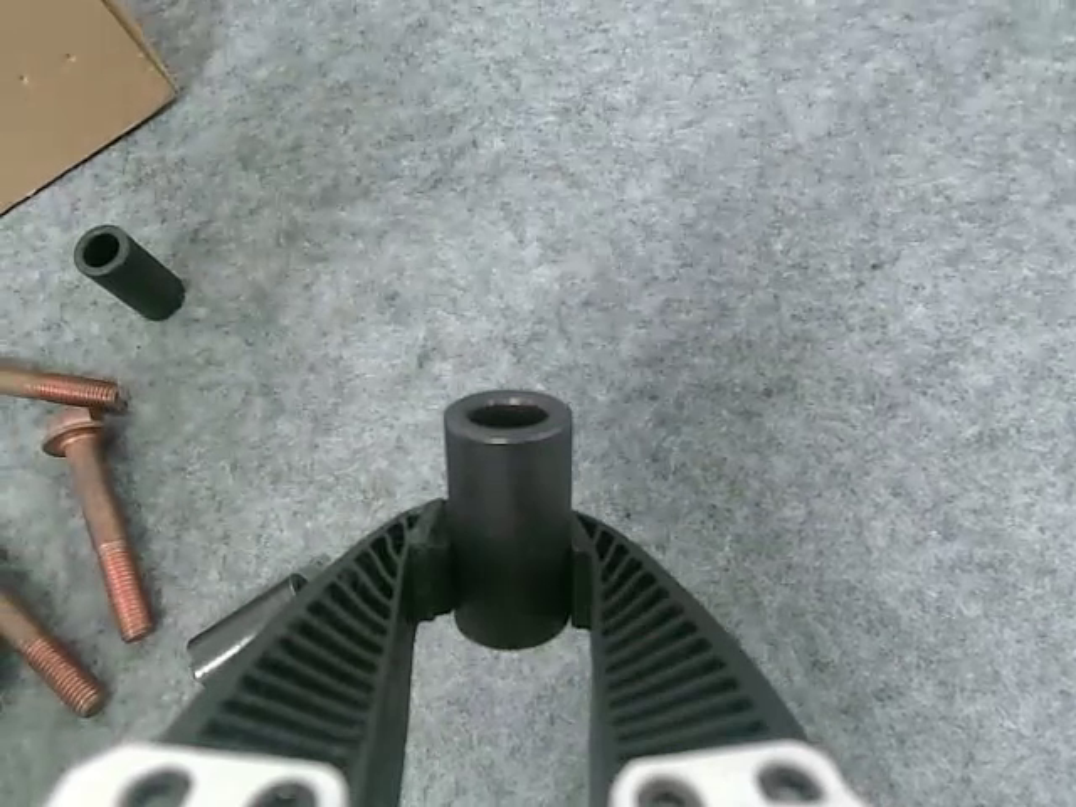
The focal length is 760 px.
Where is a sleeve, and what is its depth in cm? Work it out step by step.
Position in the image: (510, 505)
Endpoints: (508, 390), (508, 649)
Size in the image = 649 - 390 = 259 px
Real size ~ 4.1 cm
Depth = focal length * real size / size in the image = 760 * 4.1 / 259 = 12.0 cm
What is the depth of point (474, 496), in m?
0.112
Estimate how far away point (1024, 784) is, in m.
0.191
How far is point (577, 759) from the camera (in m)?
0.204
